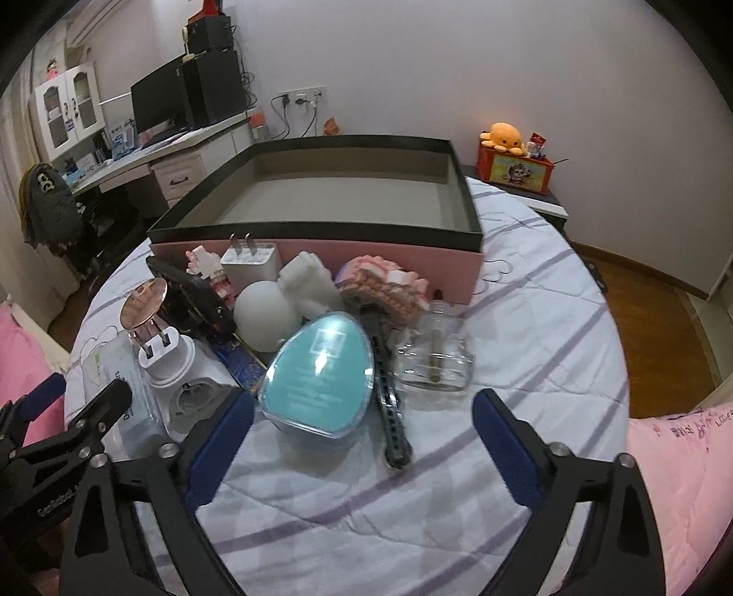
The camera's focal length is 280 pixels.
Operator: Could you figure out which of the white charger seen at column 250, row 262 and the black comb seen at column 390, row 404 is farther away? Return JSON.
Robot: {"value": "white charger"}
Operator: When you look at this picture and think about how far things are from the camera, which would you say is nearer, the teal egg-shaped case seen at column 321, row 372 or the pink block model seen at column 390, row 284? Return JSON.
Robot: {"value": "teal egg-shaped case"}
Operator: Estimate the teal egg-shaped case seen at column 321, row 372's real width, not how big it looks in the image. (Unit: millimetres) Roughly is fine. Return JSON.
Robot: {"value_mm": 53}
